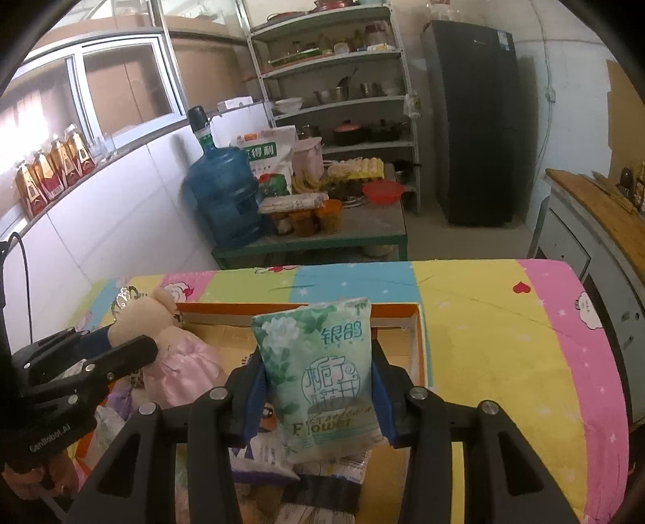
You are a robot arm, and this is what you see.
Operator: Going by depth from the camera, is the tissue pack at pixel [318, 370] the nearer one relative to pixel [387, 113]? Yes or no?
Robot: yes
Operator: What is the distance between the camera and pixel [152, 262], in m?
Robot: It's 0.698 m away.
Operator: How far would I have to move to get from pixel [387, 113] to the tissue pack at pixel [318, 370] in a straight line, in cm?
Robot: They're about 202.2 cm apart.
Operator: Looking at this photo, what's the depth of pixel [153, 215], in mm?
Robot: 689 mm or so.
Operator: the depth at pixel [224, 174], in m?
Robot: 0.788 m, roughly.
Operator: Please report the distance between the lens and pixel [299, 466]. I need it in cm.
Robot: Approximately 10.0 cm.
